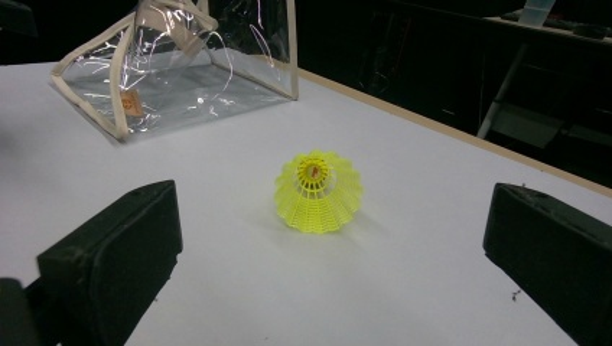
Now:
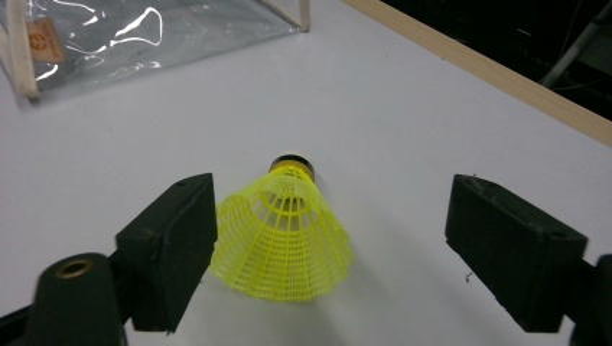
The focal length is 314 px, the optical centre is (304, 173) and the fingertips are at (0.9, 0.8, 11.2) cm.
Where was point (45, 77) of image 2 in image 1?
[134, 125]
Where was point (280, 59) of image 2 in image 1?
[282, 116]
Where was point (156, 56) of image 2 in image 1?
[199, 114]
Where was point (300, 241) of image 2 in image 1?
[325, 203]
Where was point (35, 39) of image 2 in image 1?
[125, 102]
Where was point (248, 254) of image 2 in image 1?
[296, 210]
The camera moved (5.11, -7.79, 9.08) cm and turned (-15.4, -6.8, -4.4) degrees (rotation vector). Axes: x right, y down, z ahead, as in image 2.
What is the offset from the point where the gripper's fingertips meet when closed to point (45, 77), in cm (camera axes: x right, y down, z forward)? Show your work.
Same point in image 1: (134, 125)
Lens distortion: small
With the camera's turn undone = (134, 125) rotated by (15.4, 6.8, 4.4) degrees = (175, 26)
Parallax in x = 175 − 45 = 130 px
Pixels from centre = 175 − 304 = -129 px
Depth = (focal length × move right − pixels from centre × move ahead) / parallax = (314 × 5.11 − (-129) × 9.08) / 130 = (1604.54 − (-1171.32)) / 130 = 2775.86 / 130 = 21.4 cm
Right of the camera ≈ -17.9 cm
Down from the camera ≈ -6.6 cm
From the fingertips = (right, down, depth) − fingertips = (-17.9, -6.6, 21.4) − (0.9, 0.8, 11.2) = (-18.8, -7.4, 10.2) cm
Between the fingers? no
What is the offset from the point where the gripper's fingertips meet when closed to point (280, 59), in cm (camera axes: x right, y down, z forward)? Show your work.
Same point in image 1: (282, 116)
Lens distortion: small
With the camera's turn undone = (282, 116) rotated by (15.4, 6.8, 4.4) degrees = (328, 22)
Parallax in x = 328 − 280 = 48 px
Pixels from centre = 328 − 304 = 24 px
Depth = (focal length × move right − pixels from centre × move ahead) / parallax = (314 × 5.11 − 24 × 9.08) / 48 = (1604.54 − 217.92) / 48 = 1386.62 / 48 = 28.9 cm
Right of the camera = (x − centre x) × depth / focal length = (280 − 304) × 28.9 / 314 = -2.2 cm
Down from the camera = (y − centre y) × depth / focal length = (59 − 173) × 28.9 / 314 = -10.5 cm
From the fingertips = (right, down, depth) − fingertips = (-2.2, -10.5, 28.9) − (0.9, 0.8, 11.2) = (-3.1, -11.3, 17.7) cm
Between the fingers? no
